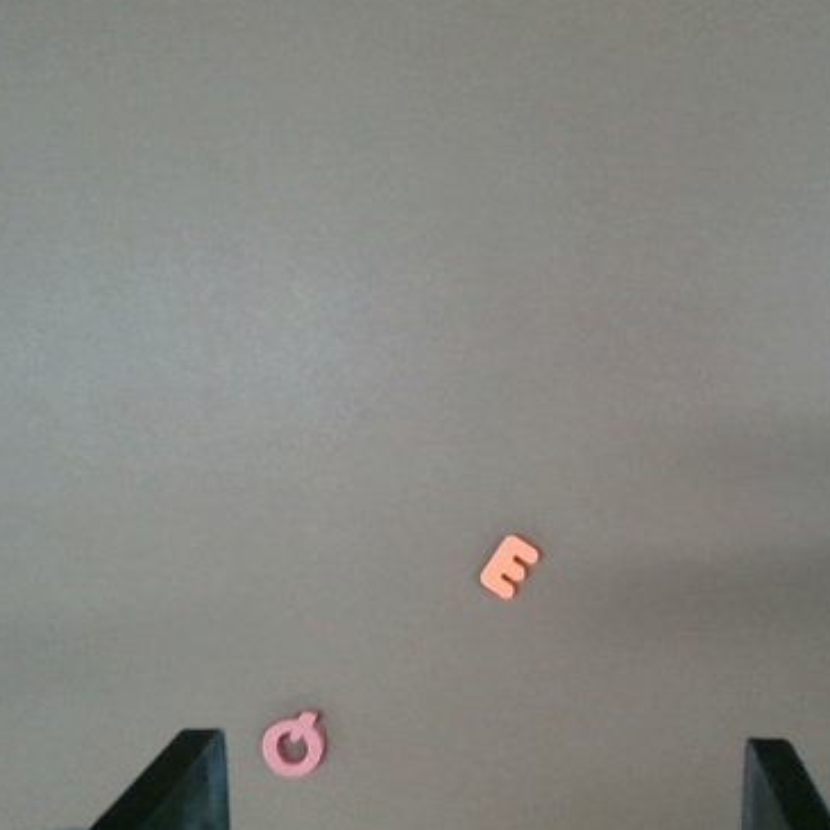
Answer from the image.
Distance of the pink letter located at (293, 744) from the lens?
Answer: That's 0.486 m.
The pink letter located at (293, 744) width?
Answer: Looks like 0.033 m.
